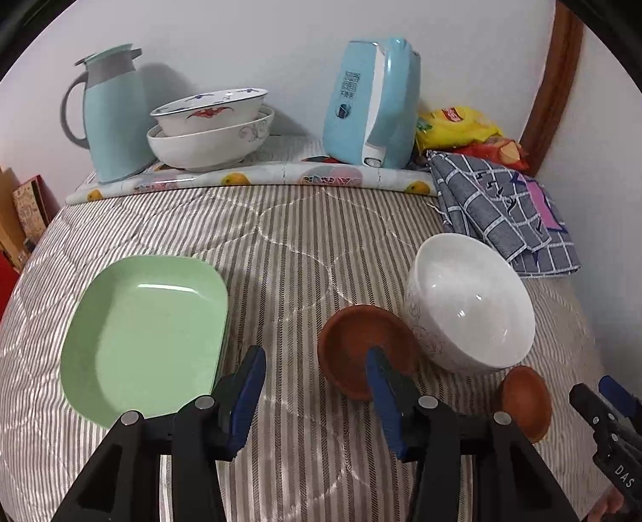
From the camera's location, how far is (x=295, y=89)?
0.40 meters

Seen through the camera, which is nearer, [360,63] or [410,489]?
[410,489]

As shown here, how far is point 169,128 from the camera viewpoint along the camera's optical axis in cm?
27.8

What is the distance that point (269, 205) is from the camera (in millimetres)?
305

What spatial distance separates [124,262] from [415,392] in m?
0.24

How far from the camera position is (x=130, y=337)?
0.544ft

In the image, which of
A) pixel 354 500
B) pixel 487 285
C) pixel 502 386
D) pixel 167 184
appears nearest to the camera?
pixel 354 500

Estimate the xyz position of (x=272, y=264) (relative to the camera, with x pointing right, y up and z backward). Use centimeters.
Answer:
(-4.6, -0.3, -24.6)

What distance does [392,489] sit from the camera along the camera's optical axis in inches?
4.85

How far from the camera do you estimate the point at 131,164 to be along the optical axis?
33.3cm

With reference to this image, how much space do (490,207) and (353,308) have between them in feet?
0.69

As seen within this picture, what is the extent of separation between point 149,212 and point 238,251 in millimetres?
158

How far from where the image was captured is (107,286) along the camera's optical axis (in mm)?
176

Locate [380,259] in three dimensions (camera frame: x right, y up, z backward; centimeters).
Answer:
(6.2, 0.2, -26.5)

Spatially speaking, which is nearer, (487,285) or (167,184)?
(487,285)

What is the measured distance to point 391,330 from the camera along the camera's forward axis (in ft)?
0.60

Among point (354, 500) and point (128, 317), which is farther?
point (128, 317)

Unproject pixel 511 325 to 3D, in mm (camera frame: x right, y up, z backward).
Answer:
(164, -50, -177)

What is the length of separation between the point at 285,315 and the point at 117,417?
163 mm

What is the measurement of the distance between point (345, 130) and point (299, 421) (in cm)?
35.4

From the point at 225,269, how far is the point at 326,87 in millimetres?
383

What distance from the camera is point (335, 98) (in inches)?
13.00

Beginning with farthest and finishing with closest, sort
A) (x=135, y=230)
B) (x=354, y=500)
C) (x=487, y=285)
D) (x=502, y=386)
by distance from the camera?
1. (x=135, y=230)
2. (x=487, y=285)
3. (x=502, y=386)
4. (x=354, y=500)
